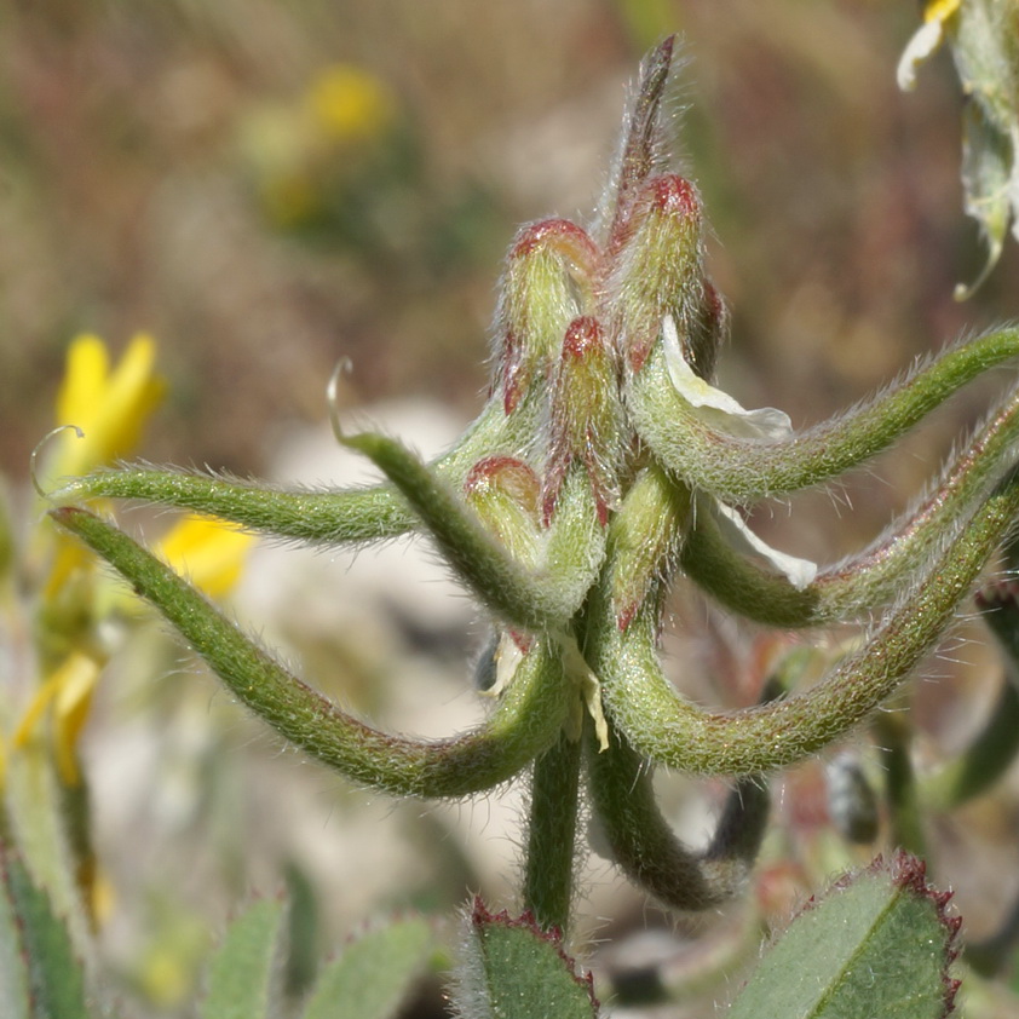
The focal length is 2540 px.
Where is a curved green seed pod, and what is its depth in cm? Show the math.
Position in the image: (321, 715)
Opposite edges: (56, 522), (519, 766)
Size in the image = sqrt((519 - 56)^2 + (766 - 522)^2) = 523 px
True size: about 1.1 cm
Distance from the camera = focal length * true size / size in the image = 2540 * 1.1 / 523 = 5.3 cm
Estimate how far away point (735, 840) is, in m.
0.062
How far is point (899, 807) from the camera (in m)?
0.076
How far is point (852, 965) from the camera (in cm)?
5.6
